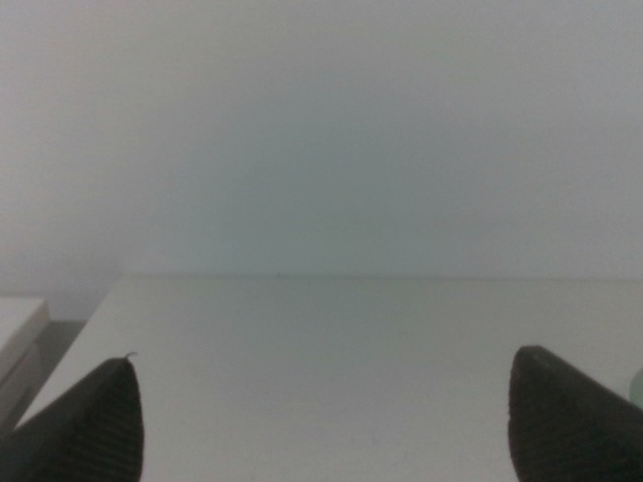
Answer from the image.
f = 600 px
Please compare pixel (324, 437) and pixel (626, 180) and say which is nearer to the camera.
pixel (324, 437)
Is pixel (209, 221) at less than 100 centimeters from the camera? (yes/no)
yes
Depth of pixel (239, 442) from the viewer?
~41.6 centimeters
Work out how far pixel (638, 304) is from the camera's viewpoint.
~59.8 centimeters
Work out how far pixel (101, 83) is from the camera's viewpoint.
~59.4 centimeters
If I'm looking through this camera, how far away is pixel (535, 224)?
~65.3 centimeters
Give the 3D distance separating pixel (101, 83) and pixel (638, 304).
~56.8 centimeters
